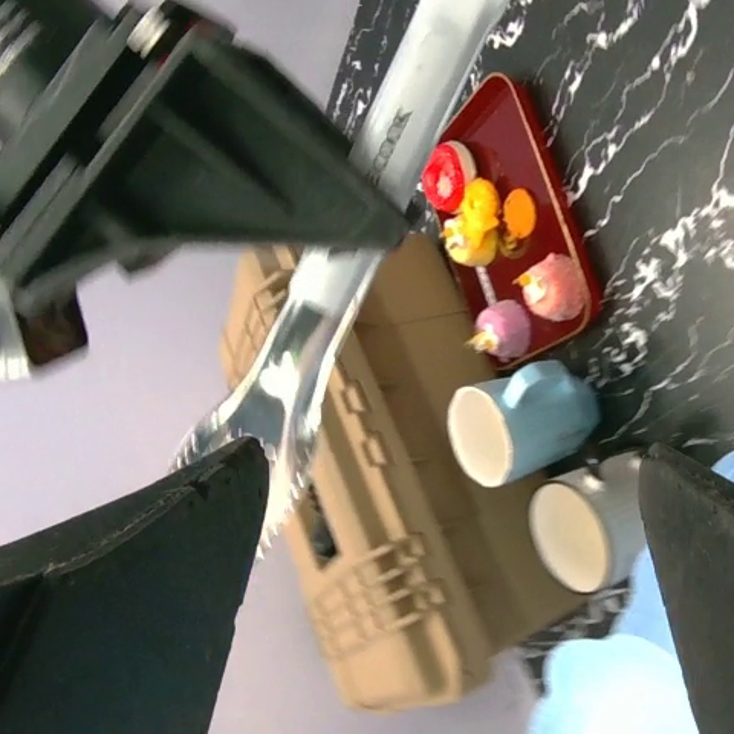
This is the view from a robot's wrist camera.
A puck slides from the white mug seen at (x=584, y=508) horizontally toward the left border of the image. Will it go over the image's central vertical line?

yes

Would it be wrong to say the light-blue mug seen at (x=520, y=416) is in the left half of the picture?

yes

